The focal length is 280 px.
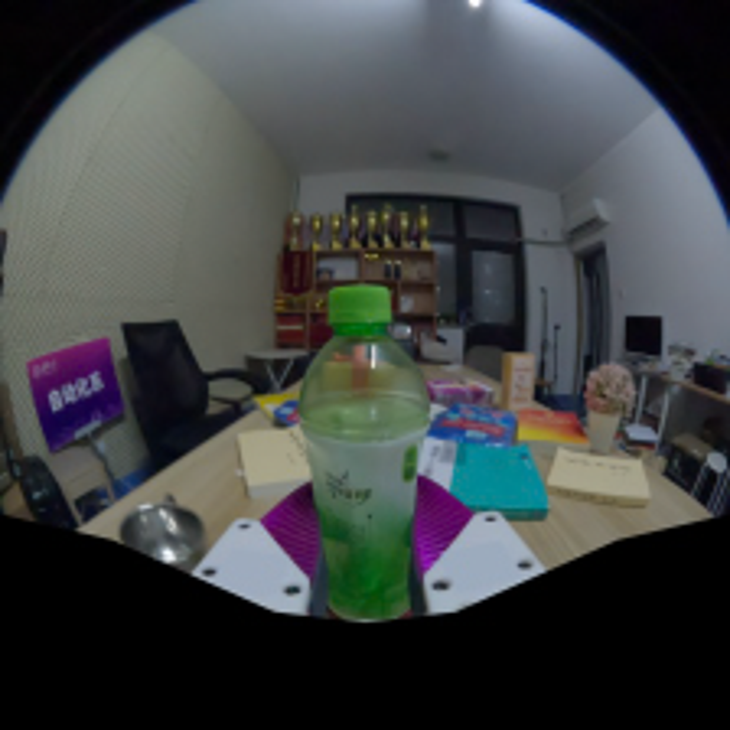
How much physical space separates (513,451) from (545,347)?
351.4cm

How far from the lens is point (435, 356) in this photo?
300.2cm

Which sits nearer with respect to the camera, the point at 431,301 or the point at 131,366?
the point at 131,366

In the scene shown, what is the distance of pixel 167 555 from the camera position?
0.131m

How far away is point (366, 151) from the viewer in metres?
2.651

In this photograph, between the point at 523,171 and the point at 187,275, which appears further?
the point at 523,171

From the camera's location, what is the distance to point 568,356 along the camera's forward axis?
126.51 inches

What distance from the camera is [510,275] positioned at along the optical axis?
321.4cm

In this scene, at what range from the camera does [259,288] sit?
108.31 inches

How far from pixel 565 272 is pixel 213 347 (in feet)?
14.046

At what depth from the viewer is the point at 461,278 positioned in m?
3.277

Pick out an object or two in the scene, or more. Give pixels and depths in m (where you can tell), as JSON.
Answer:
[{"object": "purple sign", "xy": [73, 399]}, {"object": "clear plastic bottle", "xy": [363, 457]}, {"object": "teal notebook", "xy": [500, 480], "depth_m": 0.322}, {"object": "black office chair", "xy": [164, 373], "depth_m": 1.147}, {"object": "green cap", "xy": [360, 314], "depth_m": 0.094}, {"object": "shelf", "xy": [366, 255], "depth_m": 3.088}]

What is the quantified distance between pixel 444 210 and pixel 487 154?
0.993 metres

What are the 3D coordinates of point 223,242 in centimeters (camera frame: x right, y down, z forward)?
(-119.8, -100.7, 200.5)

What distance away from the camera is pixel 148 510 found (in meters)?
0.156

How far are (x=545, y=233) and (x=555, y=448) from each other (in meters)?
3.922

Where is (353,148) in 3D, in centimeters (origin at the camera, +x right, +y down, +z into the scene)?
(-15.3, -248.4, 258.4)

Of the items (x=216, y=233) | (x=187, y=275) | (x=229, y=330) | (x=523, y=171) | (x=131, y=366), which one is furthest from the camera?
(x=523, y=171)
